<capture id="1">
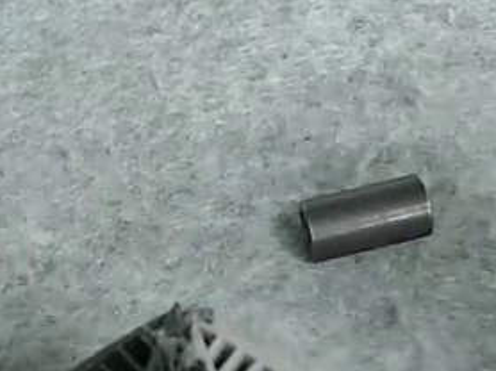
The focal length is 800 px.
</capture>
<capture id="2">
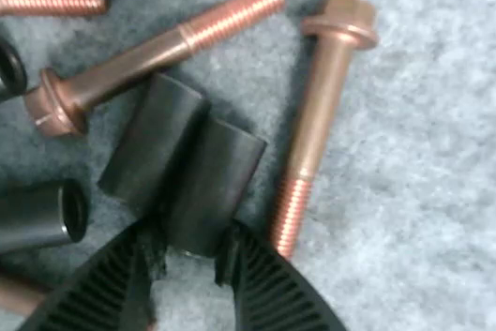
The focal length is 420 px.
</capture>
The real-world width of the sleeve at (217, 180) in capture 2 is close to 1.8 cm.
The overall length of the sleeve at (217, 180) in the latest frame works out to 3.8 cm.
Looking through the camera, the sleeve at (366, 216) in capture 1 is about 21.7 cm away.
